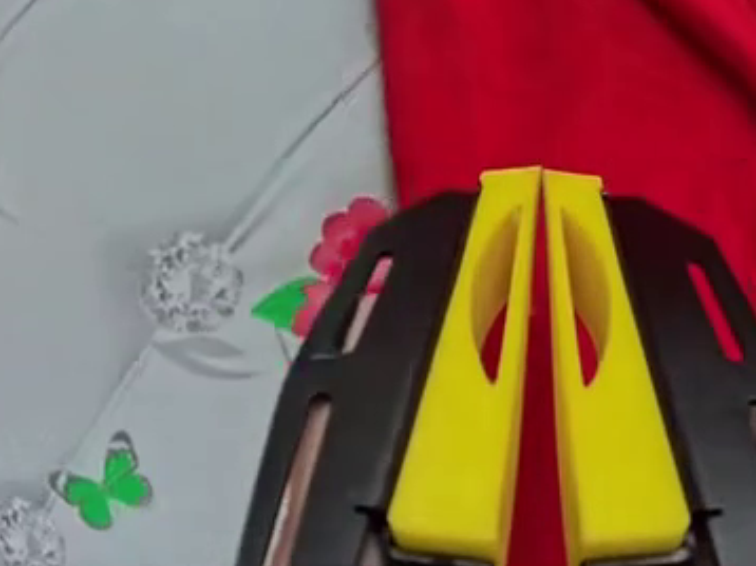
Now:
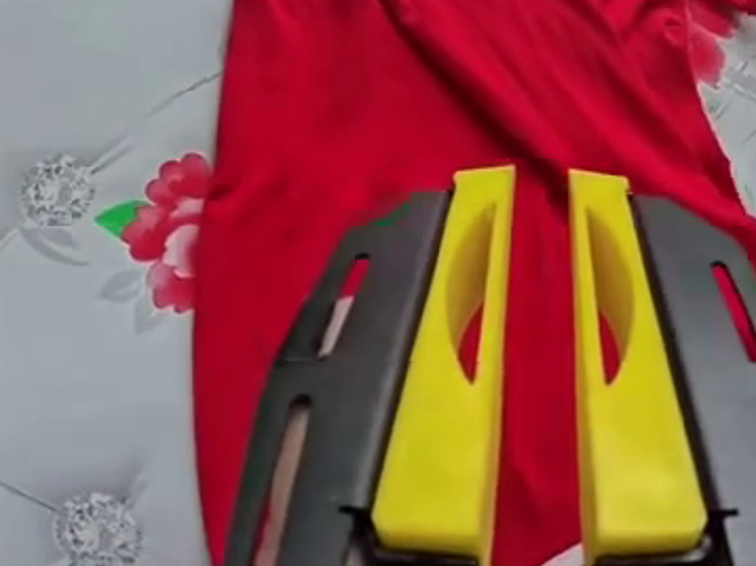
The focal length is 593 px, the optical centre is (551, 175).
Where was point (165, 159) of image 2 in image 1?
[327, 213]
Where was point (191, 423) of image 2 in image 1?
hidden
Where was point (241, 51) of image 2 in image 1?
[402, 37]
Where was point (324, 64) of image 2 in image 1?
[521, 36]
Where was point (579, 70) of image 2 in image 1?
out of view
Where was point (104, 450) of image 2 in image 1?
out of view
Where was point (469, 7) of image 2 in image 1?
out of view
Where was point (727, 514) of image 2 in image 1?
on the gripper
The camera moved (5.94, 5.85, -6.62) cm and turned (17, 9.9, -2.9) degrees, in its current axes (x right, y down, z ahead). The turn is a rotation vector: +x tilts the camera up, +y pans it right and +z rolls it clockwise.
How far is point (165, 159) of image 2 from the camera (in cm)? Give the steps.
In image 1: (327, 213)
Lens distortion: too large to triangulate
Depth by eye ~ 20.5 cm
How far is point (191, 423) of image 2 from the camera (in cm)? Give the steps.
In image 1: hidden, so can't triangulate
Depth by eye ~ 17.4 cm
